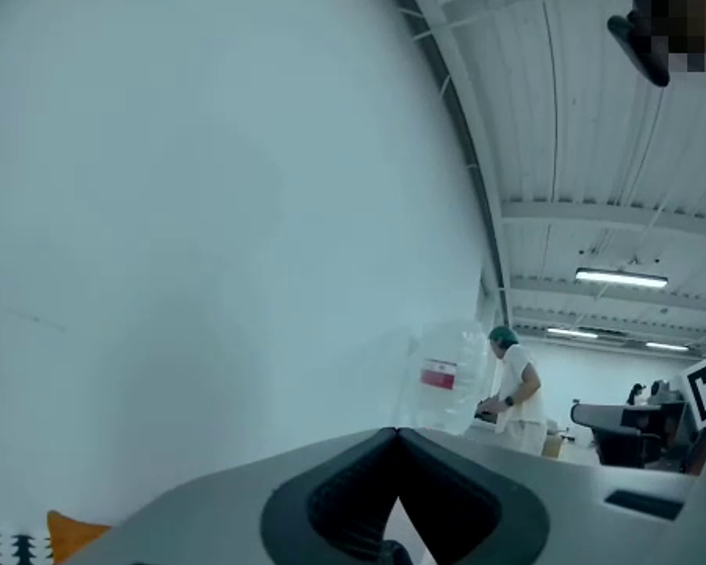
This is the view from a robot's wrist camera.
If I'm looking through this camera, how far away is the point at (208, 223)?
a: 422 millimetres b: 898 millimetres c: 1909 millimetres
a
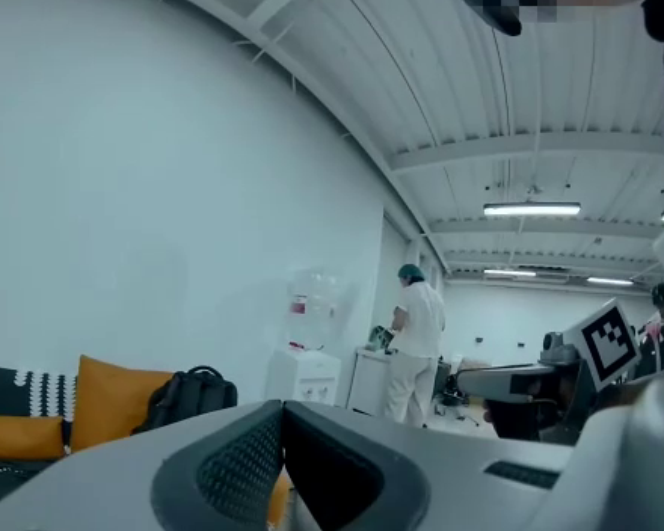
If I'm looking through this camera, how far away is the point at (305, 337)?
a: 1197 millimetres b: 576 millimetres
a
